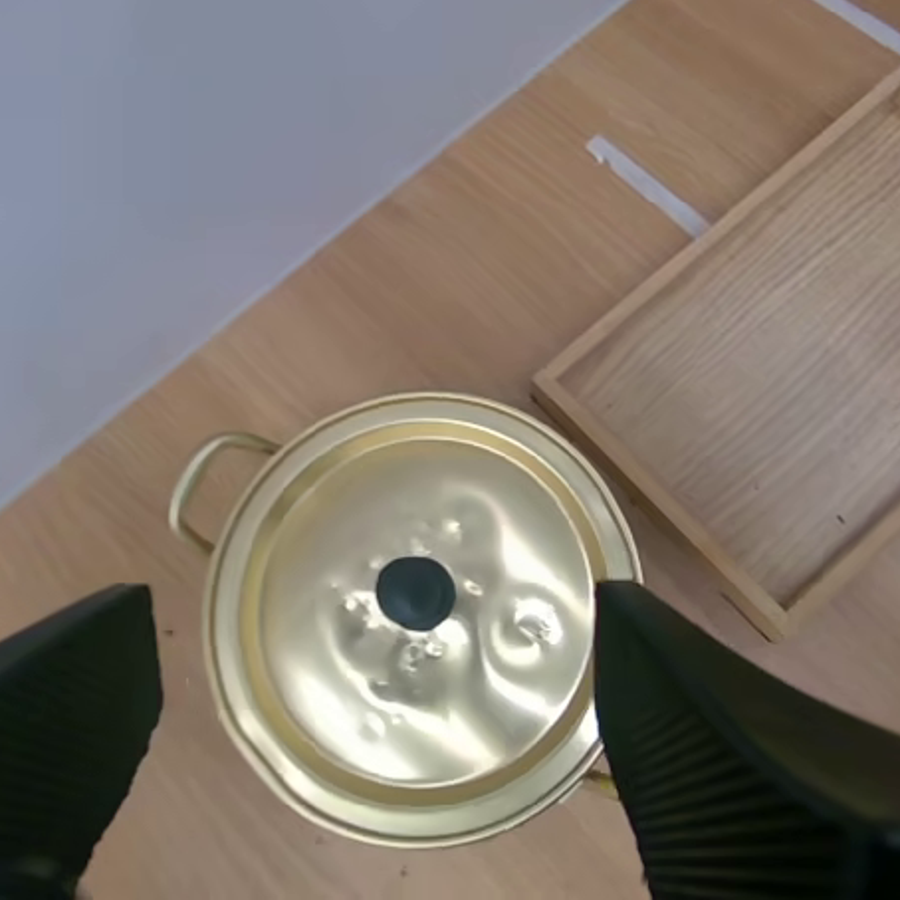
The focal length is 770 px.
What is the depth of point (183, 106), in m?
0.307
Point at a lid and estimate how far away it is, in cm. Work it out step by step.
Pixel: (409, 562)
Edge pixels: (364, 839), (464, 396)
Size in pixels = sqrt((464 - 364)^2 + (839 - 396)^2) = 454 px
Physical size: about 17.0 cm
Depth = focal length * physical size / size in pixels = 770 * 17.0 / 454 = 28.8 cm
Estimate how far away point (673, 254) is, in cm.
41.0
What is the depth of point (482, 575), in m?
0.295
